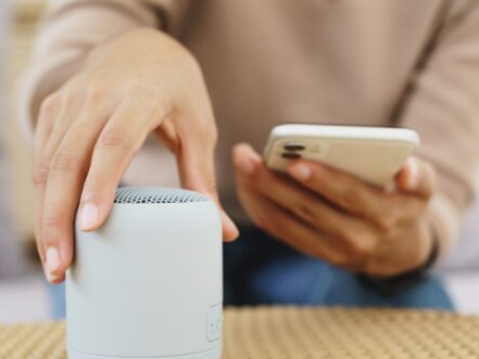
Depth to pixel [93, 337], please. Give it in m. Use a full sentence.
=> Pixel [93, 337] sits 0.847 metres from the camera.
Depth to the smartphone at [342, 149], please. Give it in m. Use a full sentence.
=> The smartphone at [342, 149] sits 0.992 metres from the camera.
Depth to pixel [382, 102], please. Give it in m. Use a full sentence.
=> Pixel [382, 102] sits 1.440 metres from the camera.
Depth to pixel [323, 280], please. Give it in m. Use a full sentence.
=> Pixel [323, 280] sits 1.409 metres from the camera.
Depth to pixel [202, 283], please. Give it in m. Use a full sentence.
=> Pixel [202, 283] sits 0.848 metres from the camera.
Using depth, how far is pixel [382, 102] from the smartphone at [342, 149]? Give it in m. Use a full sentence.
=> The distance from pixel [382, 102] to the smartphone at [342, 149] is 0.464 metres.
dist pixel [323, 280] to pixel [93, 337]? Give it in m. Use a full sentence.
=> The direct distance between pixel [323, 280] and pixel [93, 337] works out to 0.597 metres.
